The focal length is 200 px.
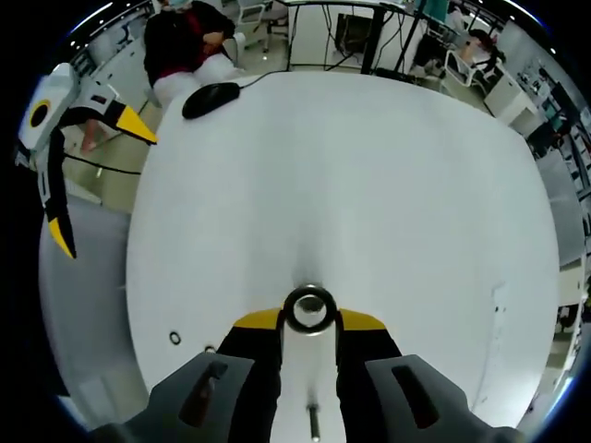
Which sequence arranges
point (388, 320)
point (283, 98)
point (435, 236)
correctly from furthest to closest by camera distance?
point (283, 98) > point (435, 236) > point (388, 320)

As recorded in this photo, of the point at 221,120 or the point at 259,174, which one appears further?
the point at 221,120

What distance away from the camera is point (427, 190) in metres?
0.232

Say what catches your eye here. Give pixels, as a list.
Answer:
- large silver ring washer [288, 309]

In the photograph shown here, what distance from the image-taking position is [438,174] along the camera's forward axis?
240mm

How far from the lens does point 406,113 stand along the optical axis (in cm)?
27.3

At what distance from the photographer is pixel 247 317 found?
8.8cm

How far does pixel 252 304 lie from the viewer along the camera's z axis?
0.195 metres

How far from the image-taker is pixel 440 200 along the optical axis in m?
0.228

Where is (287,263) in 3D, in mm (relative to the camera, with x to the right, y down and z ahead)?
(-16, 40, 206)

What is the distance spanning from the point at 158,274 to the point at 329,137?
11.66 inches

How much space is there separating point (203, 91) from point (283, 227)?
0.274 metres

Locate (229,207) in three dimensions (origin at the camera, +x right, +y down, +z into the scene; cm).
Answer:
(-8.7, -2.3, 22.3)

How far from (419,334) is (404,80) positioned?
195.8 centimetres

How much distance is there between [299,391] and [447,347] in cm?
20.3

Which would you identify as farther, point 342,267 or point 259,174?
point 259,174

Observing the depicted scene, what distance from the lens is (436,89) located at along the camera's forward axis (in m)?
1.233

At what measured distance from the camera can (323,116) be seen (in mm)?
262
